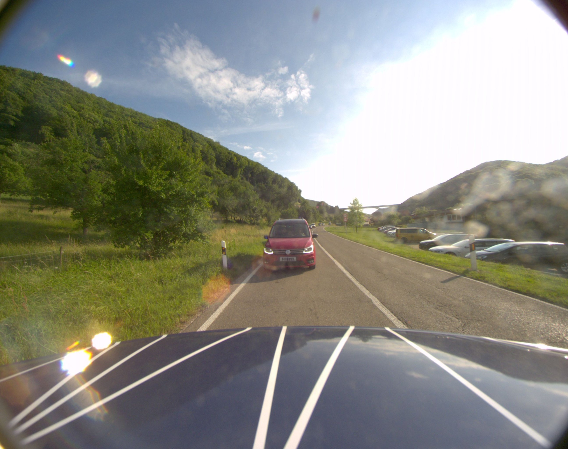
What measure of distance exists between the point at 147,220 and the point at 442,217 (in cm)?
6873

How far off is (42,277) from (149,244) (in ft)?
13.9

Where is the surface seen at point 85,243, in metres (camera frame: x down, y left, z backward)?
(1.08, 12.69, -12.65)

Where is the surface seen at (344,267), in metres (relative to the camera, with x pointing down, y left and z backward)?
(1.52, -2.23, -7.53)

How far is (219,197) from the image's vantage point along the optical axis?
32.1 m

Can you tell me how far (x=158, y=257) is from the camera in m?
8.81

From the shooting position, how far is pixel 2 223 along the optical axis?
15.7 m

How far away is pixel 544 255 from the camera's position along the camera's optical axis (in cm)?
974

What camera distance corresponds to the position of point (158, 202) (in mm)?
9632

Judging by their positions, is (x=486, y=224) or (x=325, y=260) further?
(x=486, y=224)

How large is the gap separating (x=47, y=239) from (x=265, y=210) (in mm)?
29839

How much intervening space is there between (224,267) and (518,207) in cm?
3599

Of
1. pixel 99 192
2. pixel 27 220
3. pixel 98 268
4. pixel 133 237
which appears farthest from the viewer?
pixel 27 220

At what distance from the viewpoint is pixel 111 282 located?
5.53 m

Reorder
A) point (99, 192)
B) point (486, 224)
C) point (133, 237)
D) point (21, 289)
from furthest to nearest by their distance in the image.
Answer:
point (486, 224), point (99, 192), point (133, 237), point (21, 289)

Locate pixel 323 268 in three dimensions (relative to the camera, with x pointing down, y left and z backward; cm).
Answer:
(155, -144, -739)

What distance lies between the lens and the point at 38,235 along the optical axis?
1363 centimetres

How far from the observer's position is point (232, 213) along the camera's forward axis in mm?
33963

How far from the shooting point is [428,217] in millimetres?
67034

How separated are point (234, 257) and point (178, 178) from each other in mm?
5567

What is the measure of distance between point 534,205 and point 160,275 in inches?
1412

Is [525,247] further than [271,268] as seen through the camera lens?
Yes

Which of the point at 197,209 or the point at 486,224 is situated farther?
the point at 486,224
